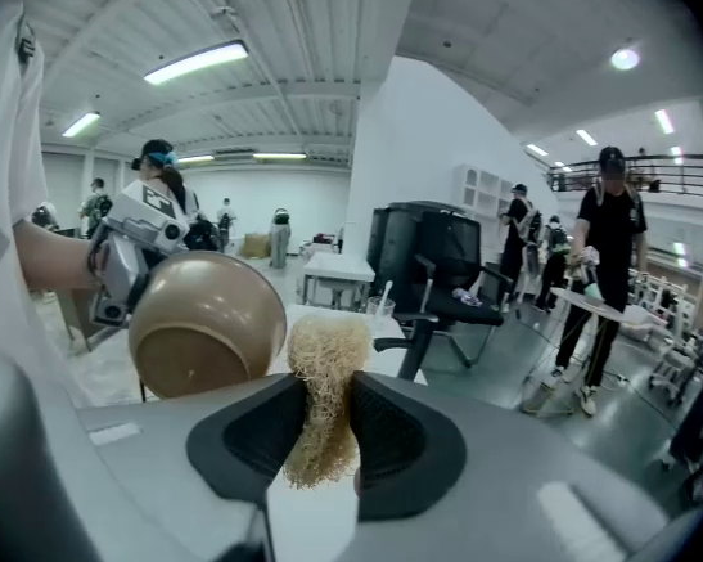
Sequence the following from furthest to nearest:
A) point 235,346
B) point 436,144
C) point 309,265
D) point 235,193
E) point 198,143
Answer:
point 235,193 → point 198,143 → point 436,144 → point 309,265 → point 235,346

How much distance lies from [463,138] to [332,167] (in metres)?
3.192

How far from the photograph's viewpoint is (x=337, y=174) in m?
4.668

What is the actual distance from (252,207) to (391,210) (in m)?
4.339

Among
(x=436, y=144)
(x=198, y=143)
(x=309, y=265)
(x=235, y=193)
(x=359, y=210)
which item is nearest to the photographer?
(x=309, y=265)

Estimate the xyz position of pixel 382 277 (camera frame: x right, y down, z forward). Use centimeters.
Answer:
(28.3, -3.5, 178.1)

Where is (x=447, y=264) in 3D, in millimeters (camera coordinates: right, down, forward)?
(708, -119, 1368)

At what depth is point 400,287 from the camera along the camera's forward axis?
1.569 metres

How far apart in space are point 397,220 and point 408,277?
50.1 centimetres

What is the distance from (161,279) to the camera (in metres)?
0.076

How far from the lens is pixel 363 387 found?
9.4 centimetres

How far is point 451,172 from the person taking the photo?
245.4 cm

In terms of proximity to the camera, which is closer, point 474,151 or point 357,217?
point 357,217

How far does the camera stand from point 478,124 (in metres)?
2.286

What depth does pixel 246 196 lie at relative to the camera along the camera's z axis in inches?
176.60

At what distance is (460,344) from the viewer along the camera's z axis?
1.475 metres

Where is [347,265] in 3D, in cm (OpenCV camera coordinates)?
(-2.9, -11.9, 148.4)

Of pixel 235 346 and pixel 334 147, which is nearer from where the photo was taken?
pixel 235 346

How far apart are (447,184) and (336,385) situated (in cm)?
310.3

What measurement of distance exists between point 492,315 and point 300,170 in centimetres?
512.6

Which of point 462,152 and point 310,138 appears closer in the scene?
point 462,152

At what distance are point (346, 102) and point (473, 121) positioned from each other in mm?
1984

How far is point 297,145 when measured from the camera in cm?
359.3
